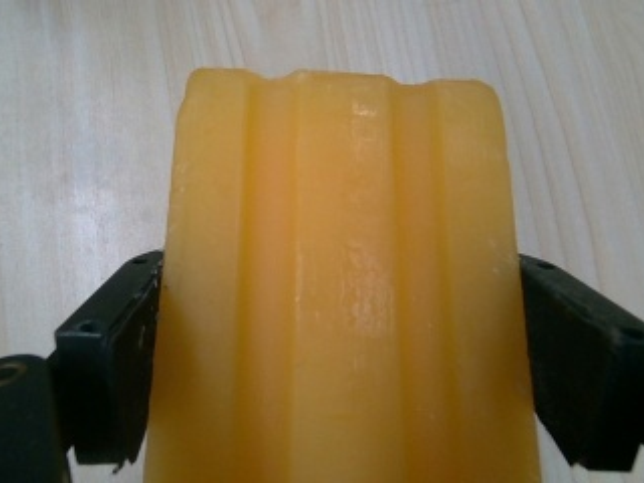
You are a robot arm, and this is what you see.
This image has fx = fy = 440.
the spot at [333, 69] minus the spot at [304, 455] depth: 0.134 meters
less depth (the spot at [429, 308] vs the spot at [630, 234]): the spot at [429, 308]
depth at the spot at [208, 254]: 0.080 meters
the spot at [484, 97] distance from viewpoint: 0.091 meters
